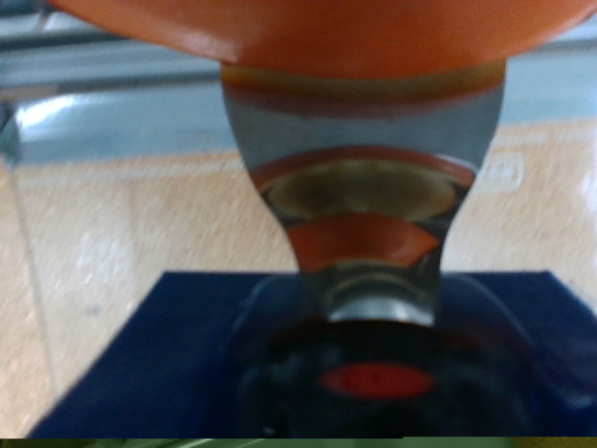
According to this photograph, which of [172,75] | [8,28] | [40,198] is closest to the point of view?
[8,28]

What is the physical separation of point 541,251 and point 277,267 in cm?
12.1

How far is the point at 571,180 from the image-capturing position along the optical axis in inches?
10.29

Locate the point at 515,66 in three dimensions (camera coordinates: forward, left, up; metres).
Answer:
(0.187, -0.067, 0.051)

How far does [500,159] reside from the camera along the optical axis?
25.9 cm

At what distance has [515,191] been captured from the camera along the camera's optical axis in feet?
0.857

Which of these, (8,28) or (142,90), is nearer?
(8,28)

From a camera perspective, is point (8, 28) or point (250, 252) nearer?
point (8, 28)

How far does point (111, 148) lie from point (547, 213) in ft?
0.624

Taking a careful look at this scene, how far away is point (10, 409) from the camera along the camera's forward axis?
257 millimetres

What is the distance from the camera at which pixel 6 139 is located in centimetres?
18.2

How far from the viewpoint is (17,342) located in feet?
0.837

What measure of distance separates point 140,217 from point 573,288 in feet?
0.654

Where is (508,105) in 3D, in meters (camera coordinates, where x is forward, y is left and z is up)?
(0.189, -0.066, 0.039)

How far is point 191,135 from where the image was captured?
186 millimetres

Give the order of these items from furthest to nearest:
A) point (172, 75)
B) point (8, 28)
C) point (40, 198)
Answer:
point (40, 198) → point (172, 75) → point (8, 28)

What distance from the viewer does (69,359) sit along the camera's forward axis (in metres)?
0.256

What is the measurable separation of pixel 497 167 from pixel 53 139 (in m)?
0.184

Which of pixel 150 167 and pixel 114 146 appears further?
pixel 150 167

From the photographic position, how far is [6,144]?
18.3cm

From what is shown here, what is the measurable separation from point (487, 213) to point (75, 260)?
186 mm

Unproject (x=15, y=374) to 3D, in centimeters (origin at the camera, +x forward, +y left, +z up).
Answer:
(25.6, 13.0, -6.7)

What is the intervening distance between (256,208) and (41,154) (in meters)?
0.096
